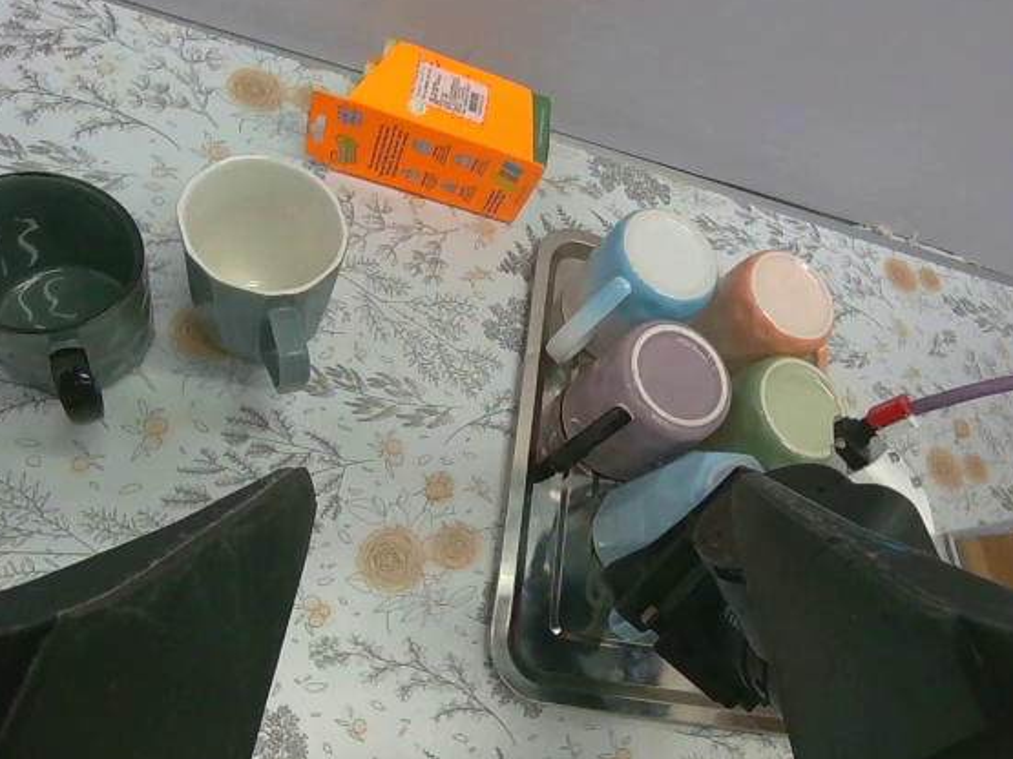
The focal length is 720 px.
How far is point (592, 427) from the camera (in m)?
0.44
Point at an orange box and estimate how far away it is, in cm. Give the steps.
Location: (429, 126)
Edge pixels: (410, 190), (450, 61)
Span in pixels = √((450 − 410)² + (190 − 61)²) = 135 px
Actual span ≈ 9.3 cm
Distance from the camera = focal length × actual span / span in pixels = 720 × 9.3 / 135 = 49.6 cm
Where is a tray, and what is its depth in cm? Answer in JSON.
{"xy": [555, 652], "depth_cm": 44.6}
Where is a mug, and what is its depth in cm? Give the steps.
Location: (263, 230)
Edge pixels: (226, 349), (280, 162)
Span in pixels = √((280 − 226)² + (349 − 162)²) = 195 px
Actual span ≈ 11.0 cm
Distance from the camera = focal length × actual span / span in pixels = 720 × 11.0 / 195 = 40.6 cm
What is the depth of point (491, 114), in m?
0.50
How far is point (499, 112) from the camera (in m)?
0.50
